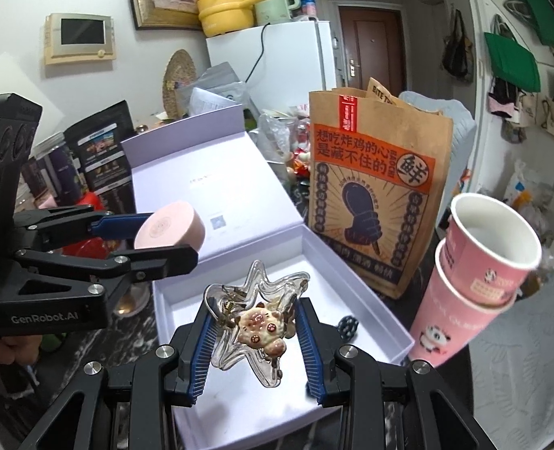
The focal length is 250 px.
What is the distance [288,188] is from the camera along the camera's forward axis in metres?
0.445

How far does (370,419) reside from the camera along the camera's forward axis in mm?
46

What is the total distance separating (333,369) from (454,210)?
0.474 feet

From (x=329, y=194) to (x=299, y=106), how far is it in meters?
0.658

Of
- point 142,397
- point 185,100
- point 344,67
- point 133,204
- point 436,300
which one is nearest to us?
point 142,397

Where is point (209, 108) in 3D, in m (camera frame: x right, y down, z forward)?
(-0.149, -0.270, 0.516)

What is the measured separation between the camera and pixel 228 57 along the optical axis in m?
0.841

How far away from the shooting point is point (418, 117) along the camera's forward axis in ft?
0.578

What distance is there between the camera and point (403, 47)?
248.6 cm

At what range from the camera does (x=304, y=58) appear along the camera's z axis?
31.59 inches

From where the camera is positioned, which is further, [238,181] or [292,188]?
[292,188]

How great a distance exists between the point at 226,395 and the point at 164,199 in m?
0.283

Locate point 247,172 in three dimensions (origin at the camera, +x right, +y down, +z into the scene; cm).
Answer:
(-4.6, -8.3, 38.6)

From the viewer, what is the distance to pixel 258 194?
0.365 meters

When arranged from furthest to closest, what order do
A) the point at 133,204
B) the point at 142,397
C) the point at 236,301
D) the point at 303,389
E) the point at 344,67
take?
1. the point at 344,67
2. the point at 133,204
3. the point at 303,389
4. the point at 236,301
5. the point at 142,397

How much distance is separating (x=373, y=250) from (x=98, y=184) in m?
0.461

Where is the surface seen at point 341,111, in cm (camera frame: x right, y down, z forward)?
(6.7, -11.5, 22.8)

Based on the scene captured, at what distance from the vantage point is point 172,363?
0.224 ft

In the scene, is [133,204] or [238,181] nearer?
[238,181]

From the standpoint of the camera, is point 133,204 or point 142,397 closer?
point 142,397

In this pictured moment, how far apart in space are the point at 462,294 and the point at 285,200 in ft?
0.885

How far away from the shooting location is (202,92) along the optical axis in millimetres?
528

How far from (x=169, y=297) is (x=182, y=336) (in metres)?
0.254
